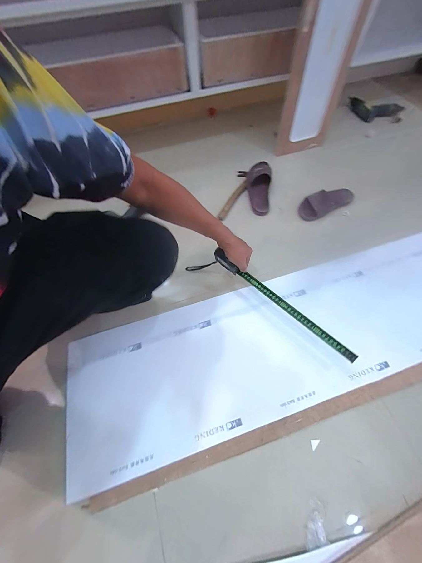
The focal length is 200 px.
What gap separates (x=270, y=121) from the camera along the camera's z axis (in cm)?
107.8

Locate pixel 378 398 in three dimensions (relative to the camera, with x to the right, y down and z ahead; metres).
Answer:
(0.427, 0.296, 0.500)

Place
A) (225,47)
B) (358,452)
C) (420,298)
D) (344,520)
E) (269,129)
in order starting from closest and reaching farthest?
(344,520)
(358,452)
(420,298)
(225,47)
(269,129)

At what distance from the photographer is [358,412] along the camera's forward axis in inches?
19.75

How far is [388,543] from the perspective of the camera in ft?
1.27

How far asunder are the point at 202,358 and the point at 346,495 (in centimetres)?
42.4

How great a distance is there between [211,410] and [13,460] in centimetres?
48.3

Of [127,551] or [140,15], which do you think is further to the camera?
[140,15]

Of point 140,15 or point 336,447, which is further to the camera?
point 140,15

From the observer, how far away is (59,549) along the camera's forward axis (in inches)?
16.36

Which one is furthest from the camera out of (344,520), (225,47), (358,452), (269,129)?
(269,129)

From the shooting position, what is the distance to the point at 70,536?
0.42 meters

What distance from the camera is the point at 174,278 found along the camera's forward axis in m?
0.67

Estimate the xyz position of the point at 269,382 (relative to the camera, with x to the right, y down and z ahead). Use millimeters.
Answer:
(154, 265, 514)

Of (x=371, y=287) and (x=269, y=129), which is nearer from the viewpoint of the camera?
(x=371, y=287)

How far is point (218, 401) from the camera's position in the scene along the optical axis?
0.51 m

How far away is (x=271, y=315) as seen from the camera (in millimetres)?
600

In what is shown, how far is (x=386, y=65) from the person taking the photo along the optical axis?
107.1cm

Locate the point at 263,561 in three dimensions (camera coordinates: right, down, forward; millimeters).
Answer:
(103, 548, 384)

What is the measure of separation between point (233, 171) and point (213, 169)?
9.6cm

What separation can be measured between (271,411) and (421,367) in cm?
42.2

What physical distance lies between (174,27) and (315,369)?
115.4 centimetres

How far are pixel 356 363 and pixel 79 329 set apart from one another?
0.82m
